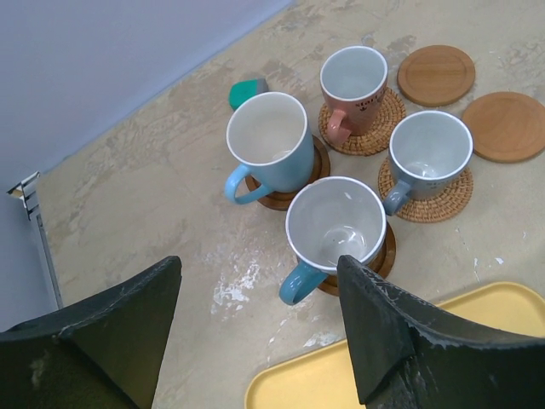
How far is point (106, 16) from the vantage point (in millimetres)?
436

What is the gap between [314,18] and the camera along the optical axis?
50.4cm

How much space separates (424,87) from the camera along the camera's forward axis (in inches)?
16.15

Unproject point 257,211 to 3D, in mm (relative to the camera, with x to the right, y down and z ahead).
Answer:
(-24, 6, 420)

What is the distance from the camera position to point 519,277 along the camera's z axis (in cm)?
32.2

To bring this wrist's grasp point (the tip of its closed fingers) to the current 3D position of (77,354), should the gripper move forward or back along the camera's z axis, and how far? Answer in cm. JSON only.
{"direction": "back", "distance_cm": 7.9}

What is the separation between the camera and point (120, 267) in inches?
17.63

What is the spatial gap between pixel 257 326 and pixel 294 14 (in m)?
0.464

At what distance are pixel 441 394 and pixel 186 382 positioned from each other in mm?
377

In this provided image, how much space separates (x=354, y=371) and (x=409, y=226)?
10.92 inches

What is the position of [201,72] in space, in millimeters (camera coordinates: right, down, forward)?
(-121, -217, 529)

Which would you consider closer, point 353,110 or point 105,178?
point 353,110

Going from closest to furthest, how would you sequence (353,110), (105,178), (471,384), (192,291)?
1. (471,384)
2. (353,110)
3. (192,291)
4. (105,178)

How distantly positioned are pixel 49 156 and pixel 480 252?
64.5cm

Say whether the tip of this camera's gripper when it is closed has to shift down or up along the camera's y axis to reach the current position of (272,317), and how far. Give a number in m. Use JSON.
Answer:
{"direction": "down", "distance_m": 0.099}

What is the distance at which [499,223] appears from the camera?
0.343 meters

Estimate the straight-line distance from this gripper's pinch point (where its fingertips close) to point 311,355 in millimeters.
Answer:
235

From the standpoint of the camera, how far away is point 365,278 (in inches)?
4.43

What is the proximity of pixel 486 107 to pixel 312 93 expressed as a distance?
0.703 feet

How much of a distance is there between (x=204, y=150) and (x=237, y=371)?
290 millimetres

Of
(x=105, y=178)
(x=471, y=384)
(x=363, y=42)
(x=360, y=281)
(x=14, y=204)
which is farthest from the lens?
(x=14, y=204)

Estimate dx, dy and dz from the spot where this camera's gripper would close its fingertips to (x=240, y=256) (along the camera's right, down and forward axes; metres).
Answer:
(-0.036, 0.036, 0.258)

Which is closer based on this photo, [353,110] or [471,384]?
[471,384]

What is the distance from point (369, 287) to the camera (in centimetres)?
10.4

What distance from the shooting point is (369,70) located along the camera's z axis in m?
0.357

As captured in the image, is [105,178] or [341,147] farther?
[105,178]

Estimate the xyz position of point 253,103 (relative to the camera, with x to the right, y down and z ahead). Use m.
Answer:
(-0.024, -0.107, 0.341)
